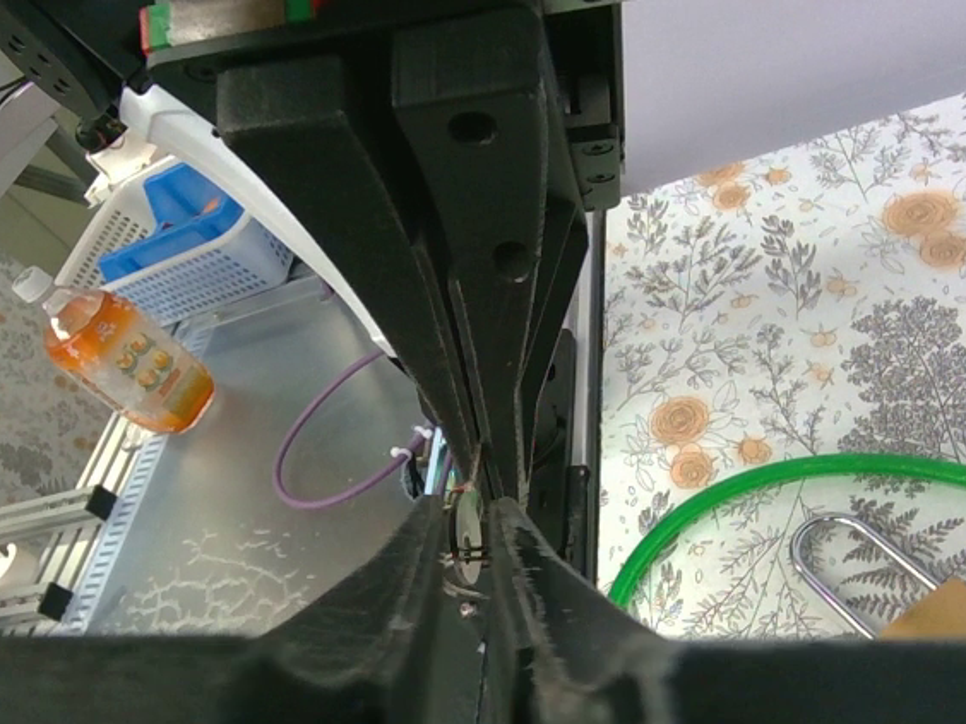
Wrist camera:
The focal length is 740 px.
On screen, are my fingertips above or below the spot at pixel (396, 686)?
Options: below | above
above
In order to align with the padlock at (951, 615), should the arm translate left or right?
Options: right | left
right
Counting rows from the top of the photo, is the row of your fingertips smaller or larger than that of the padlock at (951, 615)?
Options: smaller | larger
smaller
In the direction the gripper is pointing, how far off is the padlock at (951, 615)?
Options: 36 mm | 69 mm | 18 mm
69 mm
